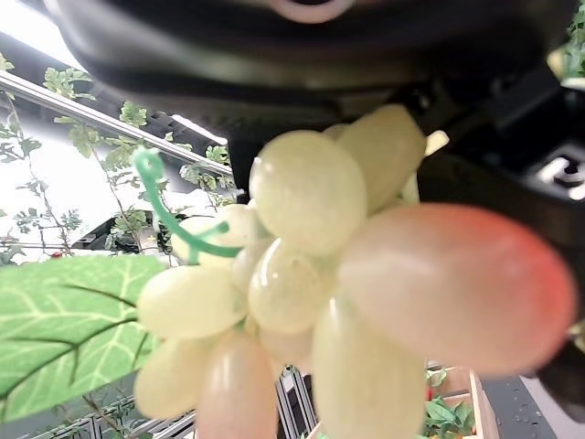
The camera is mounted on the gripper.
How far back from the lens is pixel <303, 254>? 6.5 centimeters
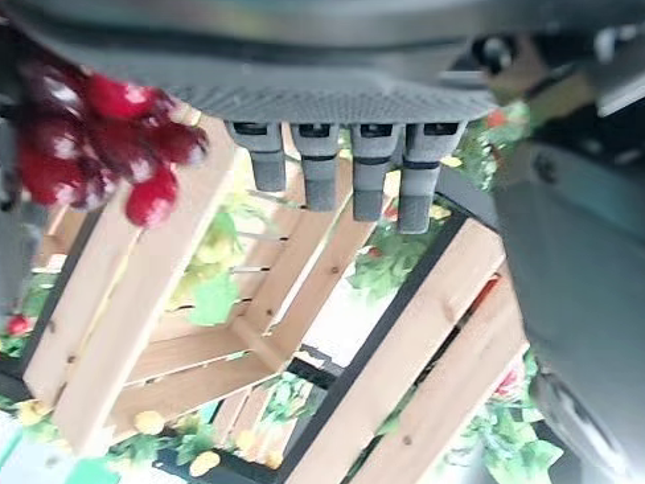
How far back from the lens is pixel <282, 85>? 6.7 centimeters
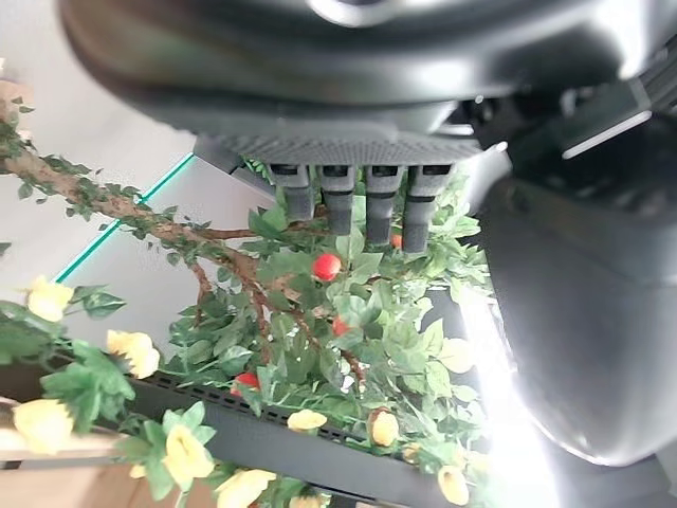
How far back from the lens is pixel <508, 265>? 7.7 centimeters
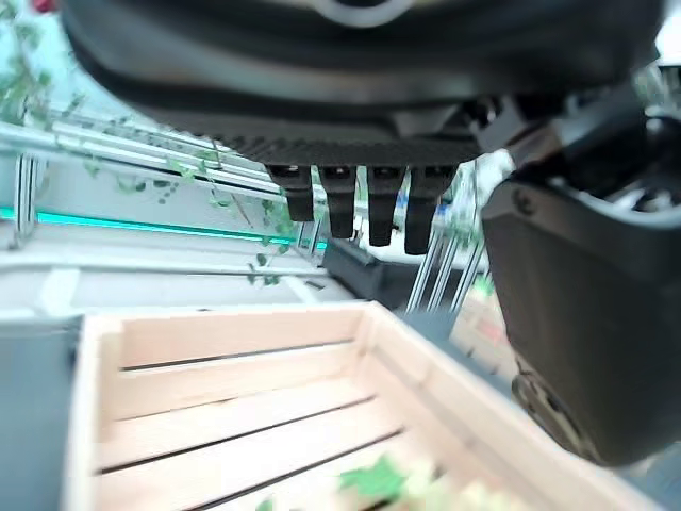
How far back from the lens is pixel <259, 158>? 7.4 centimeters
